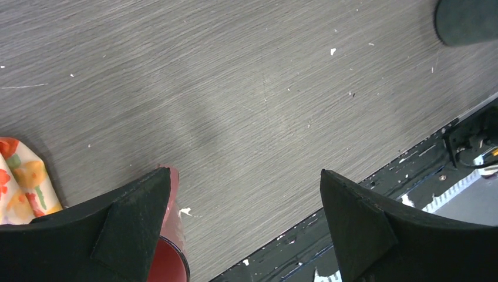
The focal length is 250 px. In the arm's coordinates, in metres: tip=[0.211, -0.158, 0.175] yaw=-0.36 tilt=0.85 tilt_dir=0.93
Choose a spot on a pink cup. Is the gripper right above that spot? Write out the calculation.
Pink cup: pixel (170, 270)
Spot straight below the gripper: (206, 148)
Error right in the picture ≈ -0.044 m
Error up in the picture ≈ -0.107 m
Picture right, in the arm's axes = (cos(yaw), sin(yaw)) = (cos(-0.36), sin(-0.36)) = (0.936, -0.352)
Picture up, in the arm's axes = (-sin(yaw), cos(yaw)) = (0.352, 0.936)
Move = error right × picture right + error up × picture up = -0.044 × (0.936, -0.352) + (-0.107) × (0.352, 0.936) = (-0.079, -0.085) m
Goal = tip + move = (0.211, -0.158) + (-0.079, -0.085) = (0.132, -0.243) m
Distance to move = √((-0.079)² + (-0.085)²) = 0.116 m
Lined up (within 0.02 m)? 0.116 ≥ 0.02, so no
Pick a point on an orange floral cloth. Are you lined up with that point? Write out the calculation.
Orange floral cloth: pixel (28, 197)
Spot straight below the gripper: (206, 148)
Error right in the picture ≈ -0.171 m
Error up in the picture ≈ -0.041 m
Picture right, in the arm's axes = (cos(yaw), sin(yaw)) = (cos(-0.36), sin(-0.36)) = (0.936, -0.352)
Picture up, in the arm's axes = (-sin(yaw), cos(yaw)) = (0.352, 0.936)
Move = error right × picture right + error up × picture up = -0.171 × (0.936, -0.352) + (-0.041) × (0.352, 0.936) = (-0.174, 0.022) m
Goal = tip + move = (0.211, -0.158) + (-0.174, 0.022) = (0.037, -0.136) m
Distance to move = √((-0.174)² + 0.022²) = 0.175 m
Lined up (within 0.02 m)? 0.175 ≥ 0.02, so no
